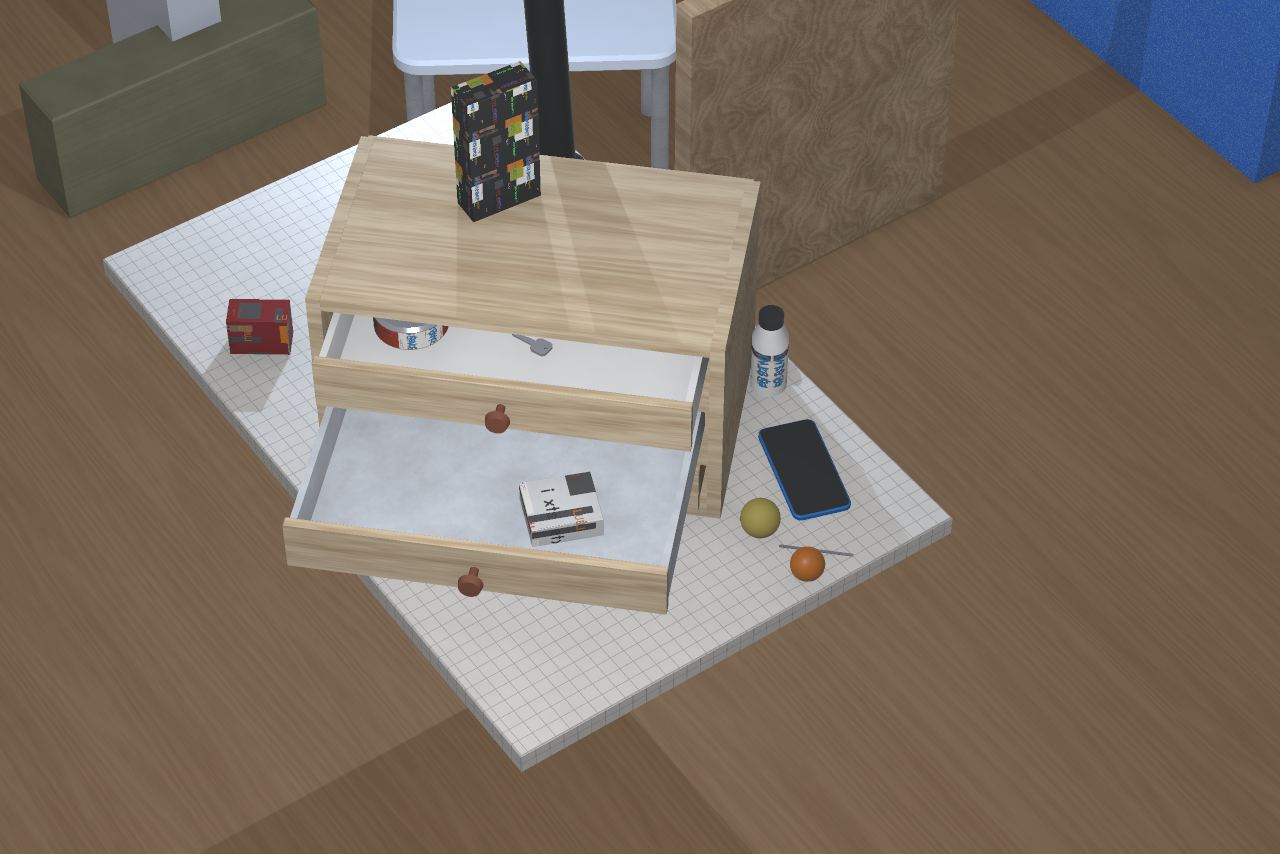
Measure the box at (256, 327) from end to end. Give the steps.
Real size ~ 7.8 cm
Endpoints: (227, 327), (292, 327)
Size in the image = 292 - 227 = 65 px
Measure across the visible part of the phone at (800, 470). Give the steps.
Real size ~ 7.0 cm
Endpoints: (777, 481), (830, 458)
Size in the image = sqrt((830 - 777)**2 + (481 - 458)**2) = 58 px
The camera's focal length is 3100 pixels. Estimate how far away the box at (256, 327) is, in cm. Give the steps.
Distance from the camera = focal length * real size / size in the image = 3100 * 7.8 / 65 = 372.0 cm
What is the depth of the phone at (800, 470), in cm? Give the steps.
Distance from the camera = focal length * real size / size in the image = 3100 * 7.0 / 58 = 374.1 cm
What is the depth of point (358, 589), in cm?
461.1
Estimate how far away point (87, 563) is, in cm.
464.6
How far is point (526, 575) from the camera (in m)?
3.312
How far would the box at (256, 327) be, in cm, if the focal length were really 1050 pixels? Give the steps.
Distance from the camera = focal length * real size / size in the image = 1050 * 7.8 / 65 = 126.0 cm
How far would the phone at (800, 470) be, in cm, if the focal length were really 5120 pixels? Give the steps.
Distance from the camera = focal length * real size / size in the image = 5120 * 7.0 / 58 = 617.9 cm
